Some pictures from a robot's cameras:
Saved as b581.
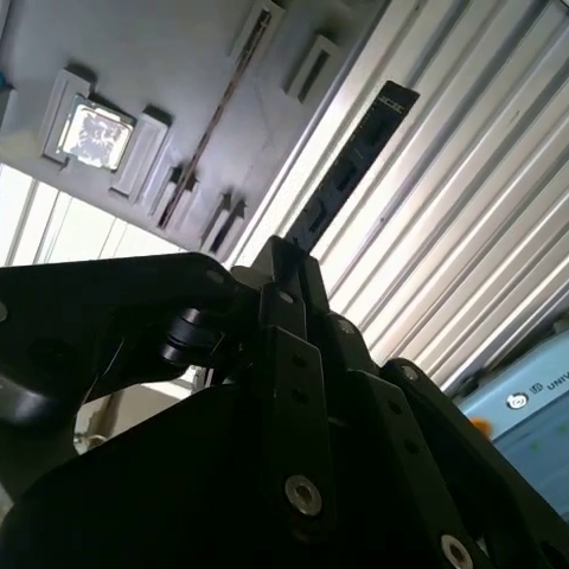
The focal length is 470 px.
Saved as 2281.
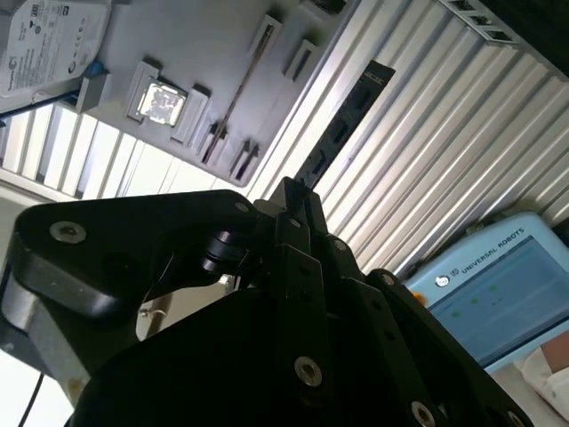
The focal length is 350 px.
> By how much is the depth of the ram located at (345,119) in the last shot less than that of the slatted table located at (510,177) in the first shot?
17.5 centimeters
